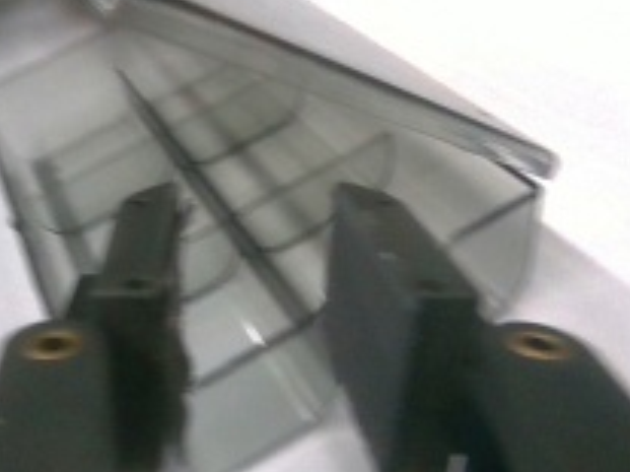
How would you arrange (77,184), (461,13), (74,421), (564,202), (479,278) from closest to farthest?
(74,421), (479,278), (564,202), (77,184), (461,13)

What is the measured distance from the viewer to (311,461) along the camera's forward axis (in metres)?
0.177

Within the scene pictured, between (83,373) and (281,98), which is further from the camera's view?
(281,98)

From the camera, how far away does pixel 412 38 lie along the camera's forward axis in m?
0.299

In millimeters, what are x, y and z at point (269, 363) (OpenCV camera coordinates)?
(-11, 29, 154)

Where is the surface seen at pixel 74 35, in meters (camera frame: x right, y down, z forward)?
(-0.139, -0.117, 0.363)

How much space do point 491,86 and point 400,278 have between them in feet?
0.680

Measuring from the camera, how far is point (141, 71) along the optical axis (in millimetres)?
286

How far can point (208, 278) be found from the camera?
0.222 meters

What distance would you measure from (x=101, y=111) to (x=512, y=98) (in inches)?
6.68

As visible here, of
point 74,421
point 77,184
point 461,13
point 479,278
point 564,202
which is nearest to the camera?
point 74,421

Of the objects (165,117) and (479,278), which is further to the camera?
(165,117)

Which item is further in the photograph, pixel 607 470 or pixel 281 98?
pixel 281 98

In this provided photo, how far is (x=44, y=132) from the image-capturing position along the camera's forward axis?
27.6 cm

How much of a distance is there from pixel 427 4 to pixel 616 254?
15.9cm

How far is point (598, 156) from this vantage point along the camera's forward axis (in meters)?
0.235

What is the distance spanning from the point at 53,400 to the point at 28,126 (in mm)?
241

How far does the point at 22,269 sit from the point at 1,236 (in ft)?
0.086

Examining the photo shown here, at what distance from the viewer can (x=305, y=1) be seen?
0.338 meters

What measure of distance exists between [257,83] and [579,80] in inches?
4.95

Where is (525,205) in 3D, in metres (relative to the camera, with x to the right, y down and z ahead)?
(0.048, -0.007, 0.168)

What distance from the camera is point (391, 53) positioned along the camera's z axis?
0.966ft

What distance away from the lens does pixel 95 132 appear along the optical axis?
0.290 m
